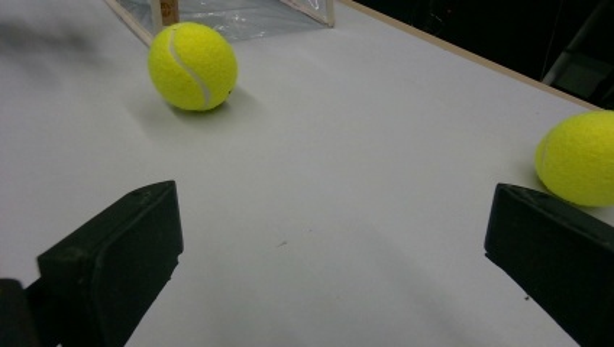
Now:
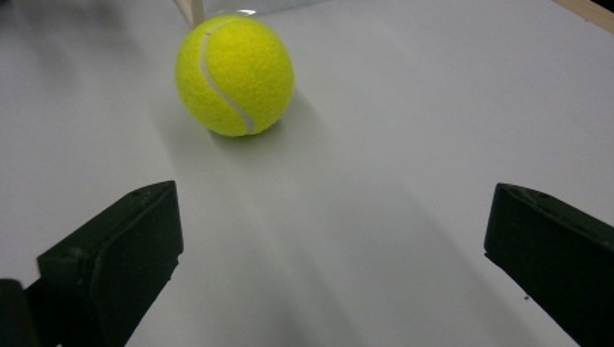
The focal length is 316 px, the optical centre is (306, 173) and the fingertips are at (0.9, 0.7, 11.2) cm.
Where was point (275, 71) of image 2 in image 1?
[224, 55]
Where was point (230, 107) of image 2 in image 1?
[192, 78]
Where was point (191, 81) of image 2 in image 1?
[162, 60]
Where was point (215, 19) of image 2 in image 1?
[178, 23]
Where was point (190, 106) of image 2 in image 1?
[160, 81]
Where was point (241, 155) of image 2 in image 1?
[199, 125]
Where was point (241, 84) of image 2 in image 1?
[199, 60]
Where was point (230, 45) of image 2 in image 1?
[191, 35]
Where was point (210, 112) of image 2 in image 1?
[177, 82]
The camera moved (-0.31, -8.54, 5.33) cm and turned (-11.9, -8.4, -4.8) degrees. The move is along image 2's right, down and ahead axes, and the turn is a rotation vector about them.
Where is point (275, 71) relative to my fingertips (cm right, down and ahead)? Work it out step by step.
Same point in image 1: (224, 55)
Lens distortion: small
With the camera's turn undone = (224, 55) rotated by (11.9, 8.4, 4.8) degrees = (280, -28)
Parallax in y = -28 - 71 = -99 px
Pixels from centre = -28 - 173 = -201 px
Depth = (focal length · move down - pixels from centre · move ahead) / parallax = (316 · (-8.54) - (-201) · 5.33) / (-99) = (-2698.64 - (-1071.33)) / (-99) = -1627.31 / (-99) = 16.4 cm
Right of the camera = (x - centre x) · depth / focal length = (275 - 306) · 16.4 / 316 = -1.6 cm
Down from the camera = (y - centre y) · depth / focal length = (71 - 173) · 16.4 / 316 = -5.3 cm
Offset = (right, down, depth) - fingertips = (-1.6, -5.3, 16.4) - (0.9, 0.7, 11.2) = (-2.5, -6.0, 5.2) cm
Would the fingertips close on that exact spot? no
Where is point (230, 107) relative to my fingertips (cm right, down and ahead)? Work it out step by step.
Same point in image 1: (192, 78)
Lens distortion: small
With the camera's turn undone = (192, 78) rotated by (11.9, 8.4, 4.8) degrees = (246, -2)
Parallax in y = -2 - 107 = -109 px
Pixels from centre = -2 - 173 = -175 px
Depth = (focal length · move down - pixels from centre · move ahead) / parallax = (316 · (-8.54) - (-175) · 5.33) / (-109) = (-2698.64 - (-932.75)) / (-109) = -1765.89 / (-109) = 16.2 cm
Right of the camera = (x - centre x) · depth / focal length = (230 - 306) · 16.2 / 316 = -3.9 cm
Down from the camera = (y - centre y) · depth / focal length = (107 - 173) · 16.2 / 316 = -3.4 cm
Offset = (right, down, depth) - fingertips = (-3.9, -3.4, 16.2) - (0.9, 0.7, 11.2) = (-4.8, -4.1, 5.0) cm
Would the fingertips close on that exact spot? no
